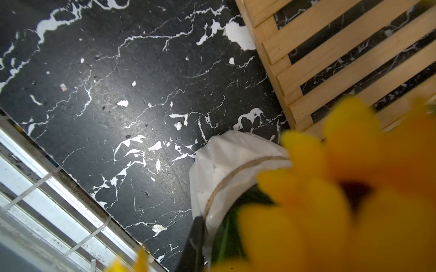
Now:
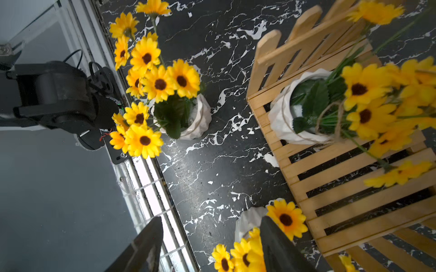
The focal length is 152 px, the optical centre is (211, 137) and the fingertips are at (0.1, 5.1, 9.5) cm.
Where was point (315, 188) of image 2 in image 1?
[316, 73]
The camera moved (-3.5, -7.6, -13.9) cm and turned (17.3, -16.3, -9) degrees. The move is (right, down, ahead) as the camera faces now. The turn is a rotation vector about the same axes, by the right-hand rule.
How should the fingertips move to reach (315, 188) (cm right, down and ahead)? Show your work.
Match in image 1: (316, 73)
Lens distortion: small
With the camera's turn undone = (316, 73) rotated by (-17.3, 16.3, 9) degrees = (394, 136)
Shift in x = 394 - 315 = 79 px
Pixels from centre = 394 - 211 = 183 px
Depth = (focal length * move right - pixels from centre * move ahead) / shift = (152 * (-3.5) - 183 * (-13.9)) / 79 = (-532 - (-2543.7)) / 79 = 2011.7 / 79 = 25.5 cm
Right of the camera ~ 17.5 cm
Down from the camera ~ 7.9 cm
From the fingertips = (right, down, depth) - fingertips = (17.5, 7.9, 25.5) - (0.1, 5.1, 9.5) = (17.4, 2.8, 16.0) cm
Between the fingers? no
